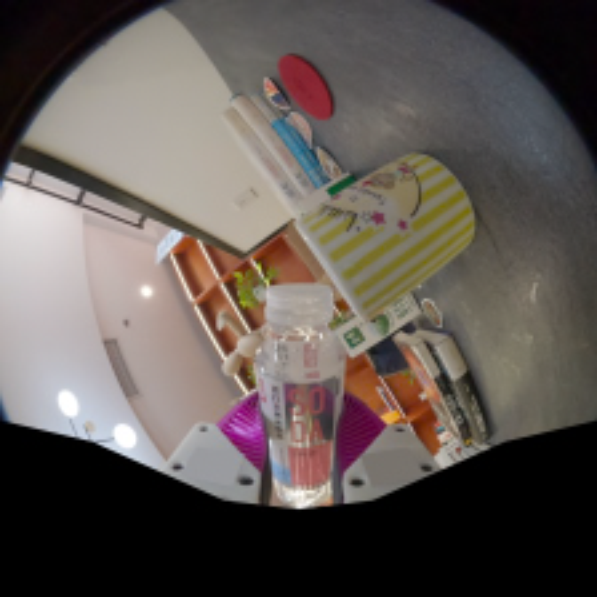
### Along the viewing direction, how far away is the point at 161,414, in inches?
56.6 in

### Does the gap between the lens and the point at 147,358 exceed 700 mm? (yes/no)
yes

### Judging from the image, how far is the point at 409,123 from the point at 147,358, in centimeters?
219.5 cm

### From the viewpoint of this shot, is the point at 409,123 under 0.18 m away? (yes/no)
yes

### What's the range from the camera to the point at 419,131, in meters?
0.095 m

